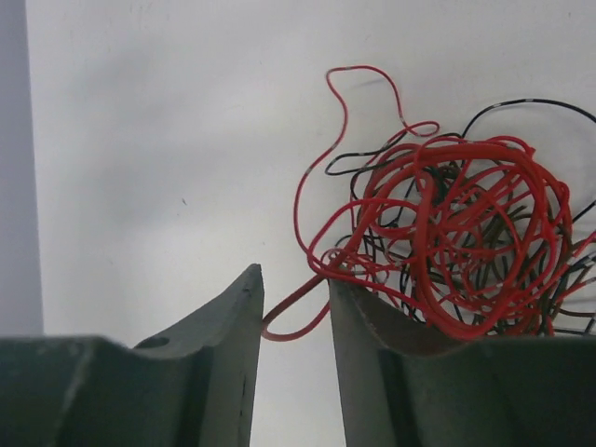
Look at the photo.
**Question:** which is nearer, the spot at pixel (x=373, y=246) or the spot at pixel (x=216, y=322)
**Answer:** the spot at pixel (x=216, y=322)

**Question:** Now find how far the spot at pixel (x=225, y=399) is from the spot at pixel (x=373, y=246). Answer in millimeters.
**Answer:** about 134 mm

**Question:** Is distance camera to the spot at pixel (x=523, y=17) smaller than 80 mm? (yes/no)
**Answer:** no

**Question:** Tell me the distance from the viewpoint to the spot at pixel (x=296, y=356). Answer in millimeters.
**Answer:** about 240 mm

**Question:** In this picture, how far from the camera is the spot at pixel (x=225, y=399) in millimeters?
**Answer:** about 80 mm

**Question:** need distance the spot at pixel (x=296, y=356) to the spot at pixel (x=523, y=17)
Answer in millimeters.
**Answer:** about 221 mm

**Question:** which is deeper the spot at pixel (x=261, y=95) or the spot at pixel (x=390, y=33)
**Answer:** the spot at pixel (x=261, y=95)

